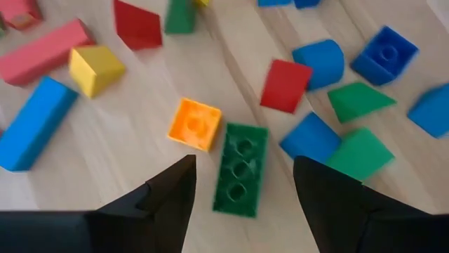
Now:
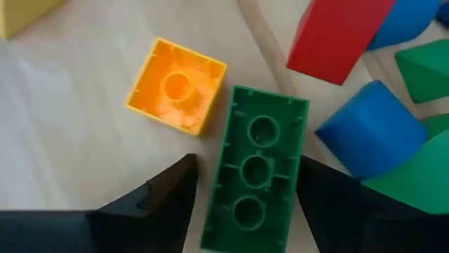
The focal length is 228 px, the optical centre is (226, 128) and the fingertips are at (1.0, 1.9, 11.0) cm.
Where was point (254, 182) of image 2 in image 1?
[240, 175]
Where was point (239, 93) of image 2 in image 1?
[230, 126]
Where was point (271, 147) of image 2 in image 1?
[249, 156]
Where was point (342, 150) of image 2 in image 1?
[293, 153]
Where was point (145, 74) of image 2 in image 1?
[176, 118]
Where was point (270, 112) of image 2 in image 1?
[248, 136]
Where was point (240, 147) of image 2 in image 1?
[231, 156]
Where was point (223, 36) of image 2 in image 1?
[219, 88]
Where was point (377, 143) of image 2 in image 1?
[310, 149]
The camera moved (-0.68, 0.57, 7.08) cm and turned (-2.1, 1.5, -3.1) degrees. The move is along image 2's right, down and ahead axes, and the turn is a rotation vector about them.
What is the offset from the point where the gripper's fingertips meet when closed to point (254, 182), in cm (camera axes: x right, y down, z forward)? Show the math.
Match in image 1: (240, 175)
Lens distortion: small
Corrected for the turn = (240, 175) rotated by (2.1, -1.5, 3.1) degrees = (232, 167)
Shift in x = 232 - 254 = -22 px
Pixels from centre = 232 - 226 = 6 px
Depth = (focal length * move right - pixels from centre * move ahead) / shift = (228 * (-0.68) - 6 * 7.08) / (-22) = (-155.04 - 42.48) / (-22) = -197.52 / (-22) = 9.0 cm
Right of the camera = (x - centre x) * depth / focal length = (254 - 226) * 9.0 / 228 = 1.1 cm
Down from the camera = (y - centre y) * depth / focal length = (182 - 128) * 9.0 / 228 = 2.1 cm
From the fingertips = (right, down, depth) - fingertips = (1.1, 2.1, 9.0) - (1.0, 1.9, 11.0) = (0.1, 0.2, -2.0) cm
Is that point where the fingertips would close? yes
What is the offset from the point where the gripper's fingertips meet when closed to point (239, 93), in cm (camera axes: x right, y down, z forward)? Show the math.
Match in image 1: (230, 126)
Lens distortion: small
Corrected for the turn = (230, 126) rotated by (2.1, -1.5, 3.1) degrees = (224, 118)
Shift in y = 118 - 93 = 25 px
Pixels from centre = 118 - 128 = -10 px
Depth = (focal length * move down - pixels from centre * move ahead) / shift = (228 * 0.57 - (-10) * 7.08) / 25 = (129.96 - (-70.8)) / 25 = 200.76 / 25 = 8.0 cm
Right of the camera = (x - centre x) * depth / focal length = (239 - 226) * 8.0 / 228 = 0.5 cm
Down from the camera = (y - centre y) * depth / focal length = (93 - 128) * 8.0 / 228 = -1.2 cm
From the fingertips = (right, down, depth) - fingertips = (0.5, -1.2, 8.0) - (1.0, 1.9, 11.0) = (-0.5, -3.1, -3.0) cm
Is that point where the fingertips would close? no
